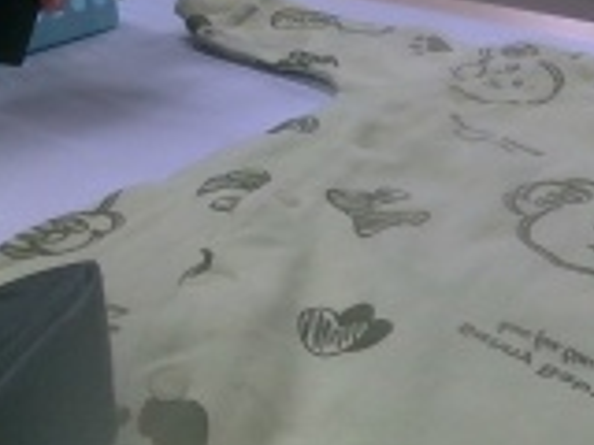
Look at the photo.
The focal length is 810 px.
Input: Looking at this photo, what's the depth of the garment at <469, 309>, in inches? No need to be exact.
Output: 10
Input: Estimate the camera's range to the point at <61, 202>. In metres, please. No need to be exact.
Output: 0.35
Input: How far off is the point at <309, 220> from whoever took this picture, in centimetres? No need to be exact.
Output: 30
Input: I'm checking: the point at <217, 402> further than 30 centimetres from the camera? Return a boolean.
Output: false
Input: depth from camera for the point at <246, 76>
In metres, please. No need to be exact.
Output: 0.45
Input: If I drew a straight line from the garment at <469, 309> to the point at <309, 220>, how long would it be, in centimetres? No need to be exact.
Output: 8
